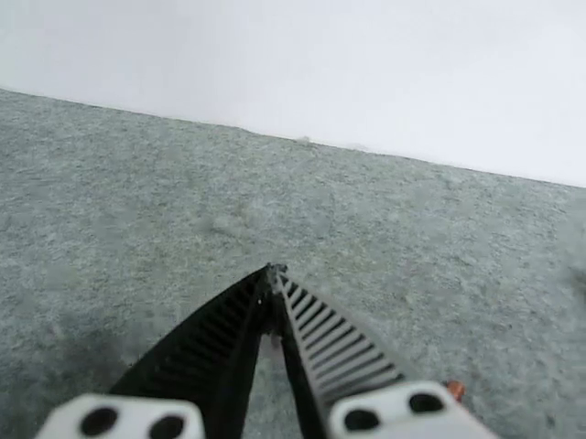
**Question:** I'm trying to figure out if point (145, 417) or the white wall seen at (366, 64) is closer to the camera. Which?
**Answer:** point (145, 417)

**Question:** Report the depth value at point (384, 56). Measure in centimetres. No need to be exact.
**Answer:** ~39 centimetres

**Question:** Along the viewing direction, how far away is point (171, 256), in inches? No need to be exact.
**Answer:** ~11 inches

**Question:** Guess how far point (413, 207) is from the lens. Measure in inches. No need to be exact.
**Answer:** ~14 inches

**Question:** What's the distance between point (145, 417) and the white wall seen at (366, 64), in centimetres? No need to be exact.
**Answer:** ~39 centimetres

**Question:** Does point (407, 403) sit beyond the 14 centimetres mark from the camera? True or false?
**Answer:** false

